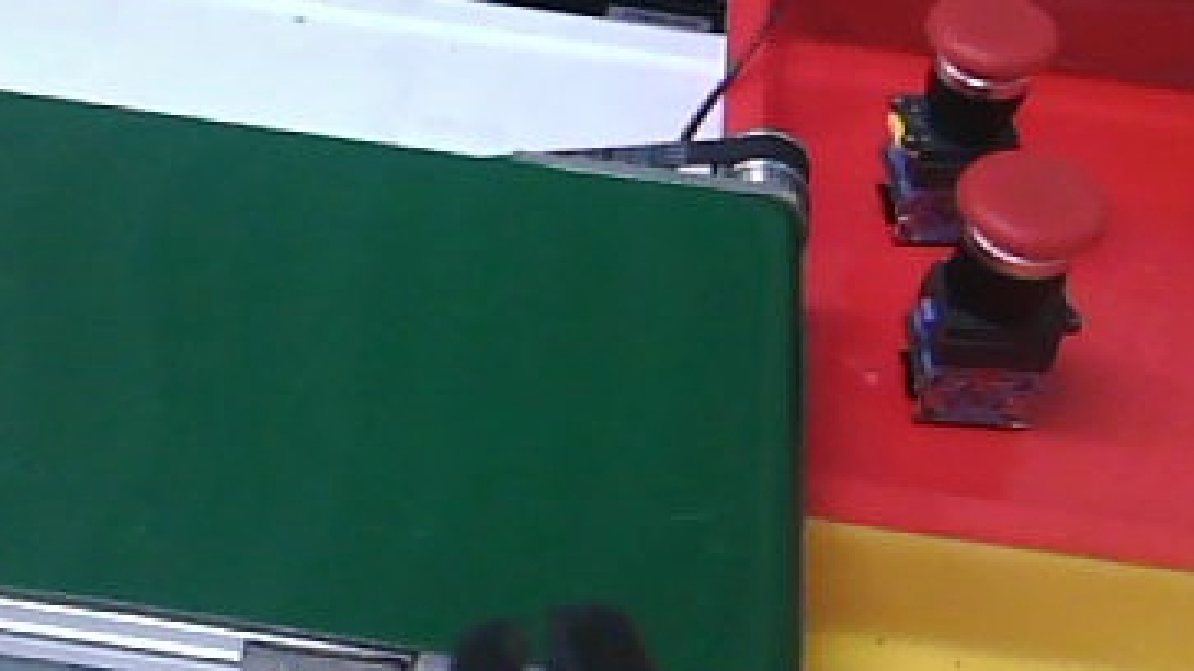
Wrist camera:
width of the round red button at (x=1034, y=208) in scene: 3.5 centimetres
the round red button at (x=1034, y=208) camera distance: 41.2 centimetres
